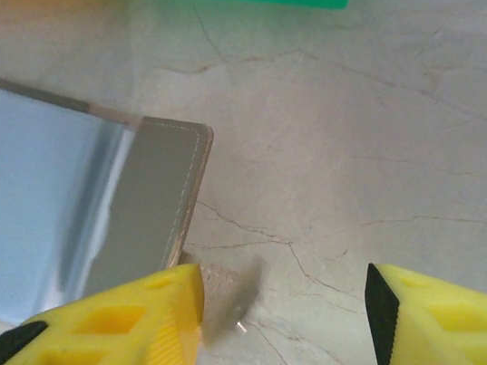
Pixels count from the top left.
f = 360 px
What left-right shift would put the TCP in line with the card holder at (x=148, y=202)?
0.059 m to the left
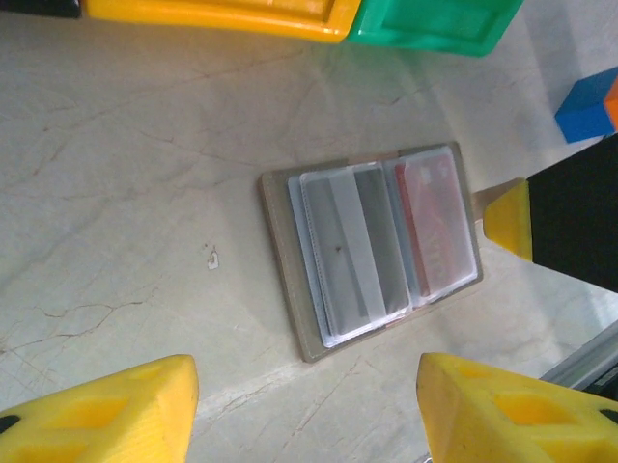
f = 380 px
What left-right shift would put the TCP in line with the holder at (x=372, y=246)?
0.039 m to the right
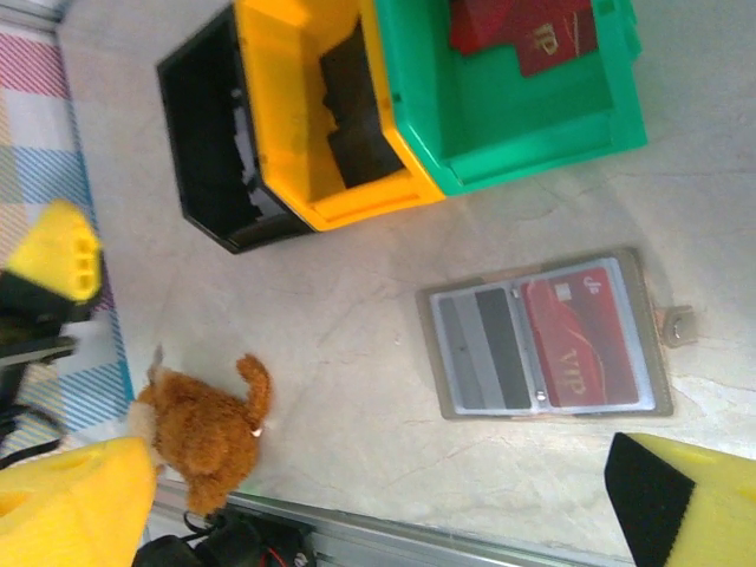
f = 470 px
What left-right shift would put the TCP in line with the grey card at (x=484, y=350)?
0.078 m to the right
